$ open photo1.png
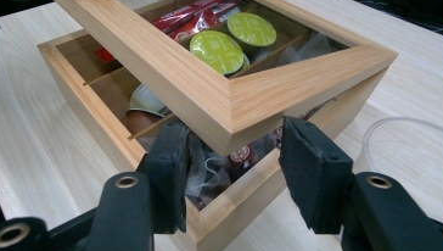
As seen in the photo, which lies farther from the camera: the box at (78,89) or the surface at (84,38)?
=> surface at (84,38)
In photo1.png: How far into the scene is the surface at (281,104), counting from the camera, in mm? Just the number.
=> 119
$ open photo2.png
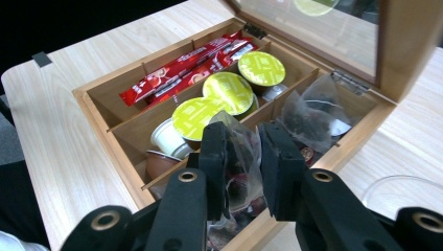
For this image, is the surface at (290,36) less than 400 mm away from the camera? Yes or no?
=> yes
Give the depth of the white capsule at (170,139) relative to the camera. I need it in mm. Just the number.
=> 222
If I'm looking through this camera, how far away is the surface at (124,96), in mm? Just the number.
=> 232
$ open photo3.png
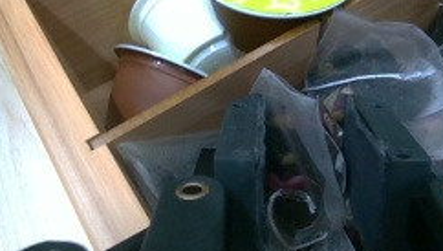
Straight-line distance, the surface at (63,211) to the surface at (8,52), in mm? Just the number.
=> 78
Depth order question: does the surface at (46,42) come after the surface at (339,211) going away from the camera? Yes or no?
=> yes
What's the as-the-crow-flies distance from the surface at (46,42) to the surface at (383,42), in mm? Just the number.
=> 97
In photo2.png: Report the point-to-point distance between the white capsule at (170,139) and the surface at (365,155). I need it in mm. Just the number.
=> 221
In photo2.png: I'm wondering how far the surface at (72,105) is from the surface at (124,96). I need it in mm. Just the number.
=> 152
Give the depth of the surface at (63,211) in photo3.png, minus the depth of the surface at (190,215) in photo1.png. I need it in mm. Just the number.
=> 27
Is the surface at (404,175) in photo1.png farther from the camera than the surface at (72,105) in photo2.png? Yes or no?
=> no
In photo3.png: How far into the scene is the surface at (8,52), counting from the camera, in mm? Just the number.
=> 115
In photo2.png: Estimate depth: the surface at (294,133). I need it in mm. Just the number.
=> 204
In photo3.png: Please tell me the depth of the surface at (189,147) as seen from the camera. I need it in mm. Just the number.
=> 96
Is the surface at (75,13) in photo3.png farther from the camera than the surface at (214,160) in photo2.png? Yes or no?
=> yes
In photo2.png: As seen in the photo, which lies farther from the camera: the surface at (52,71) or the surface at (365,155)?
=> surface at (52,71)
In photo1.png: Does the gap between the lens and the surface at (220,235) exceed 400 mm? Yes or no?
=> no
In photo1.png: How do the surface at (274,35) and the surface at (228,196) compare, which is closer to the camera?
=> surface at (228,196)
